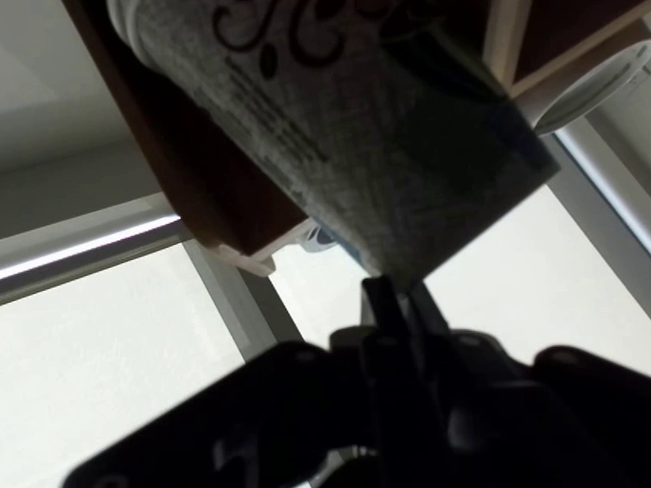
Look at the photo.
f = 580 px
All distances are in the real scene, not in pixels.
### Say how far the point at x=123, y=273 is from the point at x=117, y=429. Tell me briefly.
About 23.8 centimetres.

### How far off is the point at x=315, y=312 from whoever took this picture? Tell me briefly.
Maybe 99.1 centimetres.

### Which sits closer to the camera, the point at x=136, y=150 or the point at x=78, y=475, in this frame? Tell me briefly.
That's the point at x=78, y=475.

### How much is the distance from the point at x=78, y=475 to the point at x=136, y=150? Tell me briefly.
Around 86.0 centimetres, point to point.

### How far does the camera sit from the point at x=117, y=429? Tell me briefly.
79.4 centimetres.

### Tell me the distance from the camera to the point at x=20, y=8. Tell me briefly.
Its depth is about 61.0 centimetres.

